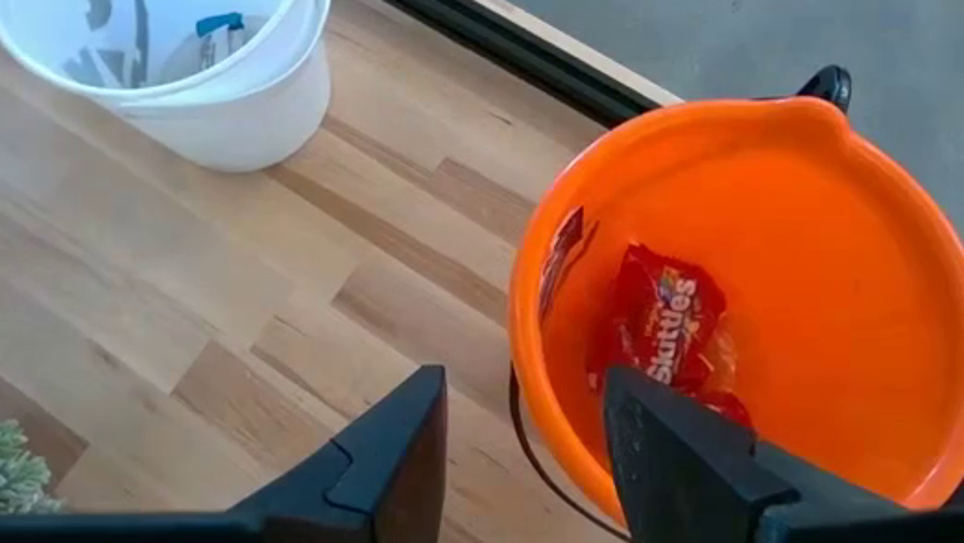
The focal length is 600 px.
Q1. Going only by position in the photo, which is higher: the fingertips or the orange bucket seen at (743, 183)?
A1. The orange bucket seen at (743, 183).

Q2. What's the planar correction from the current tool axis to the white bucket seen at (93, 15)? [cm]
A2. 22.0 centimeters left; 8.0 centimeters up.

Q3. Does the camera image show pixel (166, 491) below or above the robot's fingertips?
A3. Below.

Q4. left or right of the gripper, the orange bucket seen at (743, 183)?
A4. Right.

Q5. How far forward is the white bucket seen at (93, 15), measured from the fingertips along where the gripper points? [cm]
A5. 25.6 centimeters.

